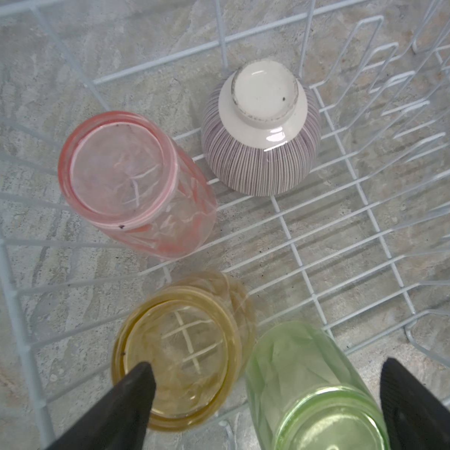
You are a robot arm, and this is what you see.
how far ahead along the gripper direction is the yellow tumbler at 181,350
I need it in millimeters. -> The yellow tumbler at 181,350 is 27 millimeters ahead.
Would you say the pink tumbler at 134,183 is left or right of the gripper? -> Going by the photo, left.
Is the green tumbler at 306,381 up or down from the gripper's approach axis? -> The gripper should go down.
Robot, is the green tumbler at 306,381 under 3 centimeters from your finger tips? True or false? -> False.
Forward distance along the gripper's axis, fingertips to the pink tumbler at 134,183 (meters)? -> 0.075 meters along the approach axis.
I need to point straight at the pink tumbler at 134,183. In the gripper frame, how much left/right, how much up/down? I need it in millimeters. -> The gripper should go 69 millimeters to the left and 47 millimeters up.
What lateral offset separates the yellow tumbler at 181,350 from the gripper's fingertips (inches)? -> 1.6 inches to the left.
